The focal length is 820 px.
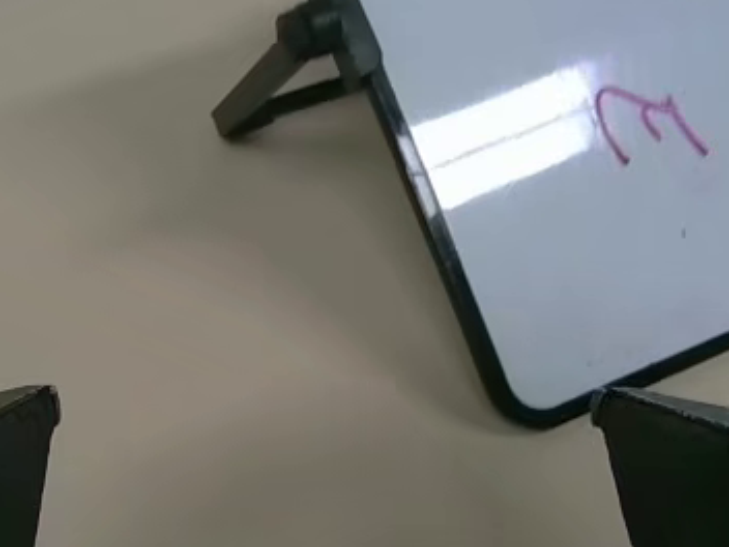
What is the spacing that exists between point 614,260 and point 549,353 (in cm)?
2.9

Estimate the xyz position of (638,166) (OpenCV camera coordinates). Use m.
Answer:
(0.067, -0.026, 0.214)

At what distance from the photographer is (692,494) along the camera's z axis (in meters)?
0.085

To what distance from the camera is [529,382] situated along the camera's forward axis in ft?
0.640

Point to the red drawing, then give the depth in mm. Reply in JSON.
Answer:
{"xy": [647, 112], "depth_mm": 217}

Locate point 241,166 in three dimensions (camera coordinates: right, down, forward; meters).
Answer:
(-0.039, -0.034, 0.261)

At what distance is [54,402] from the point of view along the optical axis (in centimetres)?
10.0

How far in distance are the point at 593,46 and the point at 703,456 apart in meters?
0.153

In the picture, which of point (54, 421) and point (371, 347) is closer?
point (54, 421)

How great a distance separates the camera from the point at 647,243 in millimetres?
211

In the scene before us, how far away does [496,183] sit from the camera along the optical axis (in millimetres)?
202

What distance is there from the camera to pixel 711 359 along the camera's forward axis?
8.46 inches

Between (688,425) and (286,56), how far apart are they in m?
0.134

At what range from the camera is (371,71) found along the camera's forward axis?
19.3 cm

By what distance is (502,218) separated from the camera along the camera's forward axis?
0.658 feet

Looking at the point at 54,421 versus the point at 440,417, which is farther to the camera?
the point at 440,417

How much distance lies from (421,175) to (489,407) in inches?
2.28
